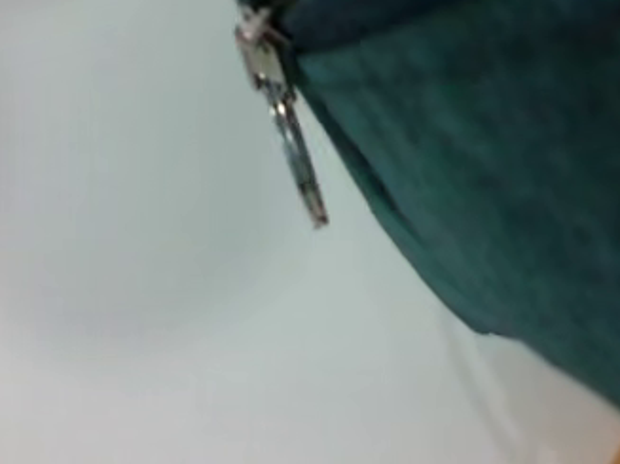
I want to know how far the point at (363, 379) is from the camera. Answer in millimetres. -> 224mm from the camera.
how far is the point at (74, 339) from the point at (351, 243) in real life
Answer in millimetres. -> Estimated: 58mm.
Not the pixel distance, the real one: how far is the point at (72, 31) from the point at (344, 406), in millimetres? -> ~93mm
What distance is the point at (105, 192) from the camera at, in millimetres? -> Around 232mm.
